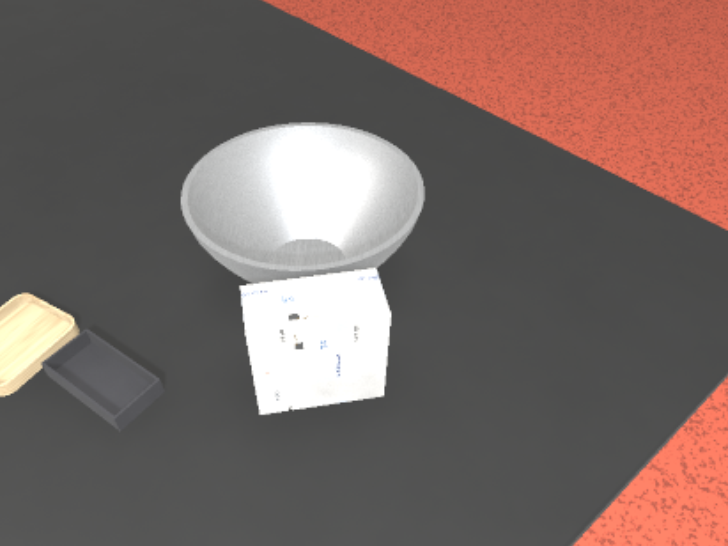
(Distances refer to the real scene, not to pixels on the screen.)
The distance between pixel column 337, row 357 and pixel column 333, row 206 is 17 cm.
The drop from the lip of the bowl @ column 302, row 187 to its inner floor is 7 cm.
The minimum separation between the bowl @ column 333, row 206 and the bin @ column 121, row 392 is 8 cm.
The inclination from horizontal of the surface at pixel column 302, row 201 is 50 deg.
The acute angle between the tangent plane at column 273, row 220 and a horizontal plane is 48 deg.
